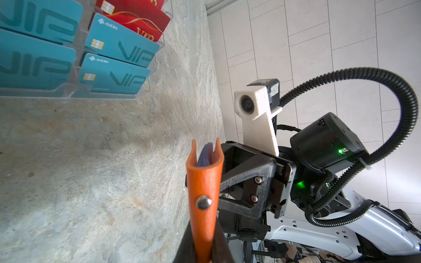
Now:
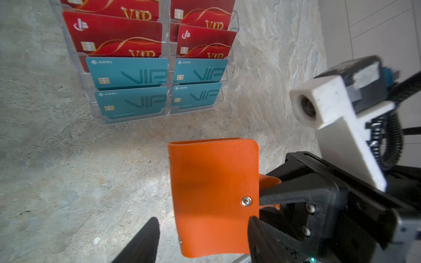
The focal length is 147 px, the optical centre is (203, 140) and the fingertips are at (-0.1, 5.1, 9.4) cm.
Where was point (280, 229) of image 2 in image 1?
[238, 203]
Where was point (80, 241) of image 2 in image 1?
out of view
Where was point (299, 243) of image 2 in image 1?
[250, 210]
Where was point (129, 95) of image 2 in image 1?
out of view
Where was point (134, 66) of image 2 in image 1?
out of view
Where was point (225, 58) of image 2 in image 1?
[156, 43]
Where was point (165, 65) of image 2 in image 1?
[75, 13]
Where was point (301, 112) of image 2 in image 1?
[240, 108]
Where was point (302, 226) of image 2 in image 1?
[251, 196]
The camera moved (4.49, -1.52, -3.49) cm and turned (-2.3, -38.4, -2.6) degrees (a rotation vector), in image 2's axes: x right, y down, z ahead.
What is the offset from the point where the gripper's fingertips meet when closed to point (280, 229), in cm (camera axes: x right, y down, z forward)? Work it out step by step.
Same point in image 1: (238, 203)
Lens distortion: small
Corrected for the turn = (238, 203) rotated by (2.3, 38.4, 2.6) degrees = (381, 234)
Parallax in x = 381 - 280 = 101 px
Pixels from centre = 381 - 203 = 178 px
Depth = (focal length · move right - pixels from centre · move ahead) / parallax = (147 · 4.49 - 178 · (-3.49)) / 101 = (660.03 - (-621.22)) / 101 = 1281.25 / 101 = 12.7 cm
Right of the camera ≈ 6.8 cm
Down from the camera ≈ 7.2 cm
From the fingertips = (right, down, depth) - fingertips = (6.8, 7.2, 12.7) - (-0.1, 5.1, 9.4) = (6.9, 2.1, 3.3) cm
Is that point where the fingertips would close? no
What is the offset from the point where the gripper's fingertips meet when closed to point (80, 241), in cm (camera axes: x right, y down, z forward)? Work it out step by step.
Same point in image 1: out of view, so can't triangulate
Depth ≈ 19.2 cm
Right of the camera ≈ -16.1 cm
Down from the camera ≈ 12.4 cm
From the fingertips = (right, down, depth) - fingertips = (-16.1, 12.4, 19.2) - (-0.1, 5.1, 9.4) = (-16.0, 7.3, 9.8) cm
Is that point where the fingertips would close? no
